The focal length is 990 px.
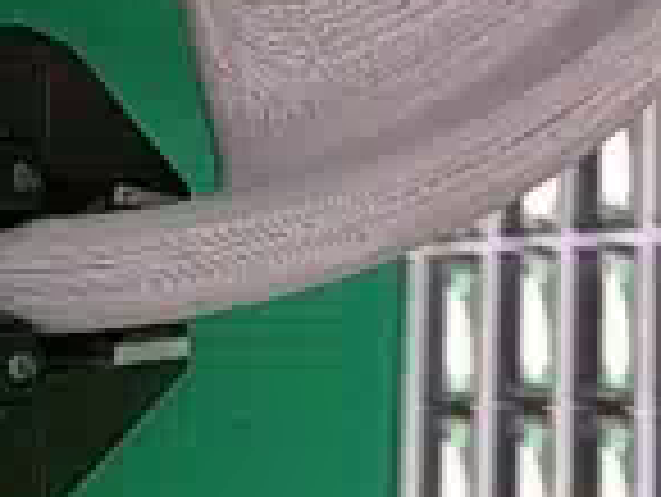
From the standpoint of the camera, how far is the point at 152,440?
39.1cm

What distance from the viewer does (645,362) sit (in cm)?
42.6

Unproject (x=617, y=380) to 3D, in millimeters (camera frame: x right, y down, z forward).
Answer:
(130, 60, 433)

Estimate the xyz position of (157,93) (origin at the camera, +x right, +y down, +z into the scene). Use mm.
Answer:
(-61, -58, 400)

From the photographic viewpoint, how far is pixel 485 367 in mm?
475

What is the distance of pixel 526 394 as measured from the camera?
46.0 centimetres

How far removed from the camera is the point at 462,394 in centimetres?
48.0

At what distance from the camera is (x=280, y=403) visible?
17.48 inches

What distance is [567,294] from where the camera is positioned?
1.495ft

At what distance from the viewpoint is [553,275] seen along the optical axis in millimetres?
462

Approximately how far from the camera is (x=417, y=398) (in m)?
0.50

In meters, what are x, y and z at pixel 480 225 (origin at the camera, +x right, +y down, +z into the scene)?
(0.076, -0.011, 0.491)
